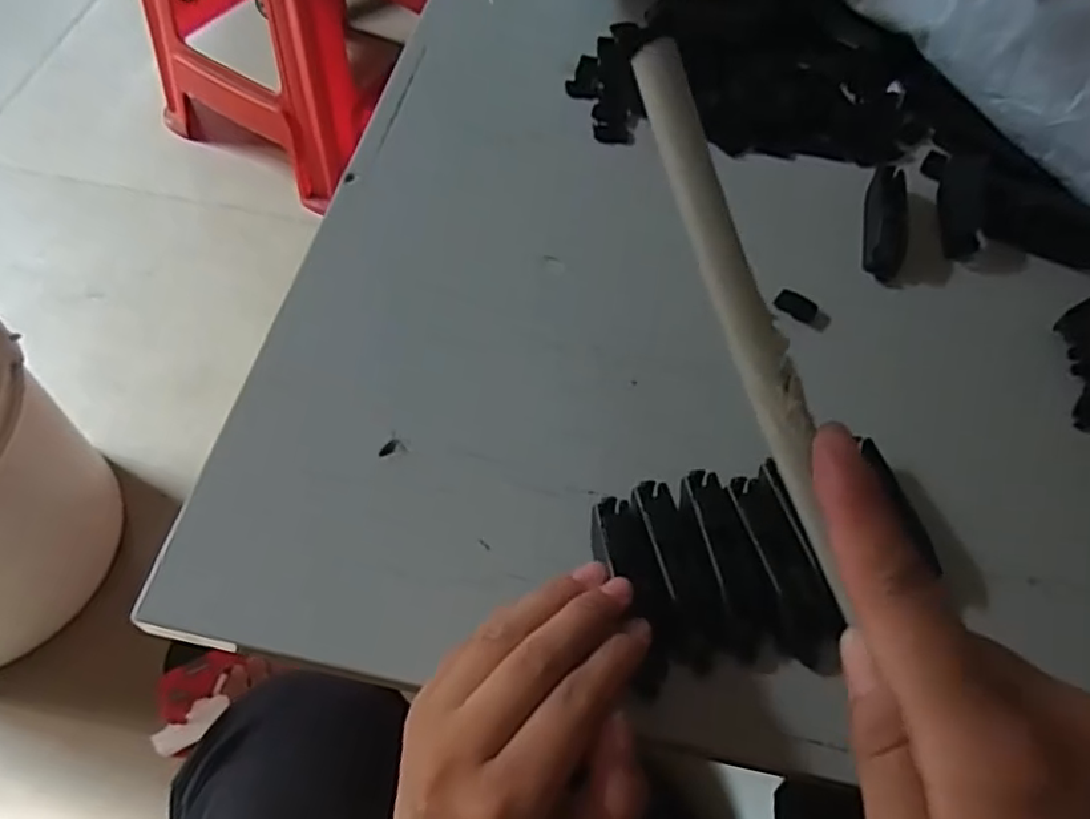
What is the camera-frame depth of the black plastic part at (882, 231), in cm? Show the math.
Edges: (887, 164), (883, 283)
Actual size across the line of sight ≈ 6.5 cm
Apparent size = √((887 - 883)² + (283 - 164)²) = 119 px
Focal length ≈ 780 px
Depth = focal length · actual size / apparent size = 780 · 6.5 / 119 = 42.6 cm
